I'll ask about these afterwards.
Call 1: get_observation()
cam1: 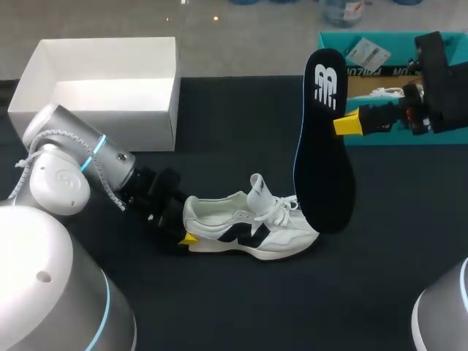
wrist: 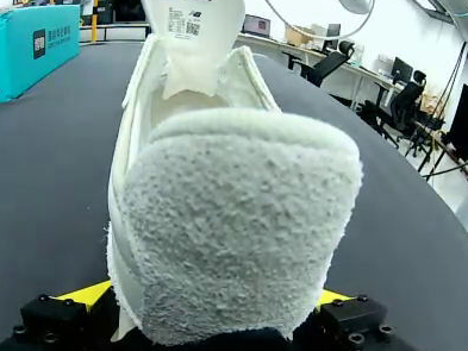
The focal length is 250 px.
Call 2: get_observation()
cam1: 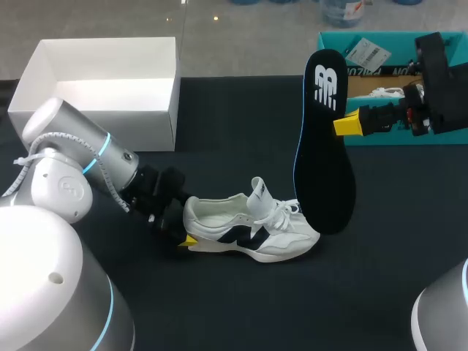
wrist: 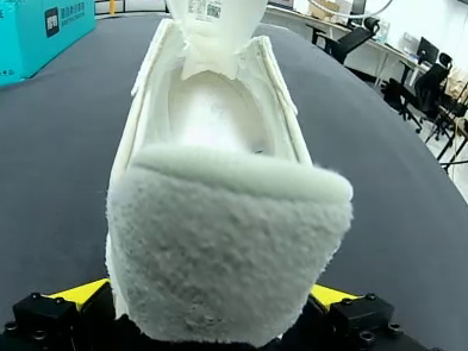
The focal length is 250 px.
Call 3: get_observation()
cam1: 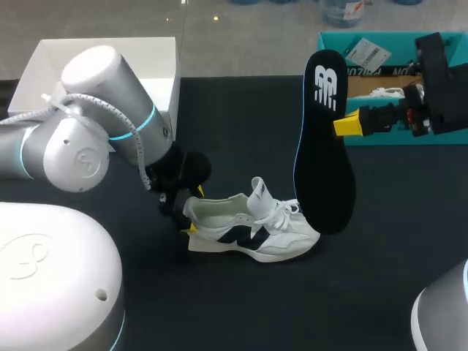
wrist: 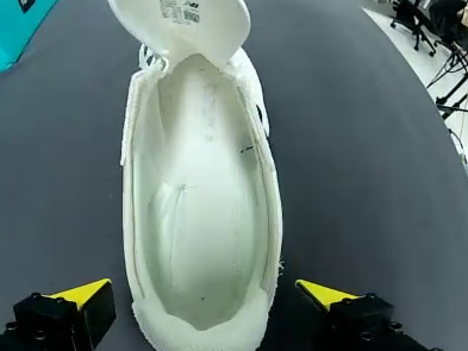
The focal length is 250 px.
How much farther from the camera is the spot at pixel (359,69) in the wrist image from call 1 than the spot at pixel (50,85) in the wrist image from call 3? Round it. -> 280 cm.
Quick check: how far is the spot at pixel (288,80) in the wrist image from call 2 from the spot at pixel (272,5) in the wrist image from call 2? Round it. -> 277 cm.
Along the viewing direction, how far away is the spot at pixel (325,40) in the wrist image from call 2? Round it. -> 184 cm.
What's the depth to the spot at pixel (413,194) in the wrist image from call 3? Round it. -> 23 cm.
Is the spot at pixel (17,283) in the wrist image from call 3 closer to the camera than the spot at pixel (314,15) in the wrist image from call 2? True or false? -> True.
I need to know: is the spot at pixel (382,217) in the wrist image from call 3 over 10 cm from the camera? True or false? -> True.
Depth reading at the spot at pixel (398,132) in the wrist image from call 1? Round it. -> 351 cm.
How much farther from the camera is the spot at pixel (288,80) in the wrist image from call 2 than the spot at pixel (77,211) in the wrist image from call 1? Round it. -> 24 cm.
